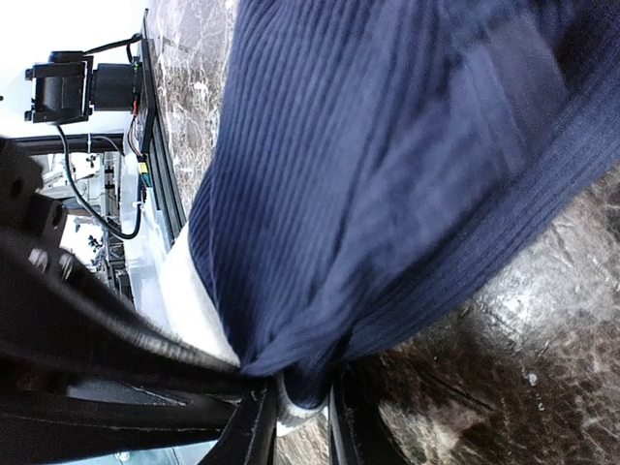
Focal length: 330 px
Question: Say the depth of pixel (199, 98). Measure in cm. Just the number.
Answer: 18.5

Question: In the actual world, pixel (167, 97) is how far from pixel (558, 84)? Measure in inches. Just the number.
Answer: 11.6

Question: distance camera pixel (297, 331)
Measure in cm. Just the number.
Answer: 7.9

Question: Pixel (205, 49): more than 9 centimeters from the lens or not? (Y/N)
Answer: Y

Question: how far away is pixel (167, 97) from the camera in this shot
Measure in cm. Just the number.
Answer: 26.4

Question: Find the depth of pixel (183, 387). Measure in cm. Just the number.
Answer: 7.1

